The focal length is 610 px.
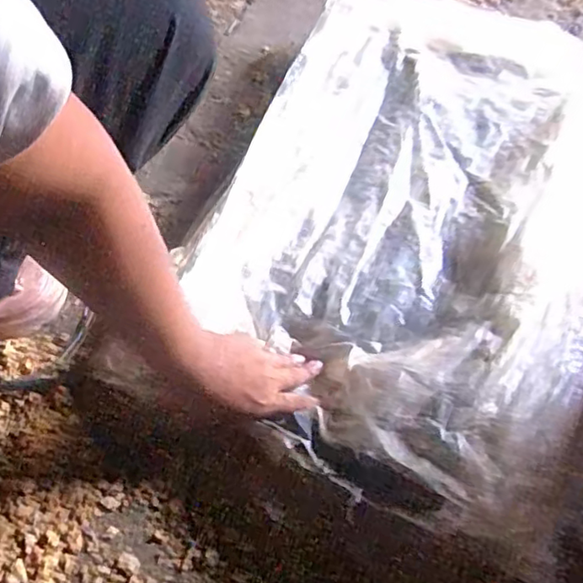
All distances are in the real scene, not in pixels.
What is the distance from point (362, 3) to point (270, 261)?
392mm

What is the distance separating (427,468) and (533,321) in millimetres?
181

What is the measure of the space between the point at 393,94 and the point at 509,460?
45.0cm

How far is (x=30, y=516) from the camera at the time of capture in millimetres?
501

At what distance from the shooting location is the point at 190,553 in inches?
20.52

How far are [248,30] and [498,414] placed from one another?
1.996 ft

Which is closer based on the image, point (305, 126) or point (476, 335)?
point (476, 335)

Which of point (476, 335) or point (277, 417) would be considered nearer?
point (277, 417)

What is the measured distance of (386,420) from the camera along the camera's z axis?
544mm

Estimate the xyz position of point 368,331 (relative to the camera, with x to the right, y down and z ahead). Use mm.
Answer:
(69, 41, 625)

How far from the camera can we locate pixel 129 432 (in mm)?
550

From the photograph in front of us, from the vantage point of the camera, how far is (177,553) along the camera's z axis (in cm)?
51.9

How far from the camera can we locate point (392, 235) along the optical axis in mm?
675

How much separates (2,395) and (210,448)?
212 millimetres

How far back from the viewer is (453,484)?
499mm

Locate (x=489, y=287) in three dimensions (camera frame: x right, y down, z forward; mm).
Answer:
(178, -1, 632)

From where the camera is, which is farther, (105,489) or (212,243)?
(212,243)

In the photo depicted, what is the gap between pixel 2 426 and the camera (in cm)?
54.0

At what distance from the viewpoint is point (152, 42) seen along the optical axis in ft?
1.36

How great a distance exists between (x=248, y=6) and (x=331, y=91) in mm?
239

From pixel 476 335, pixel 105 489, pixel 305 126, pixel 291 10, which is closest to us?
pixel 105 489

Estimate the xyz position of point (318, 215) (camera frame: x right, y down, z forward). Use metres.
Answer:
(0.023, -0.080, 0.682)

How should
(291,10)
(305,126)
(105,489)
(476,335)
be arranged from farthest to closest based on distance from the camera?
1. (291,10)
2. (305,126)
3. (476,335)
4. (105,489)
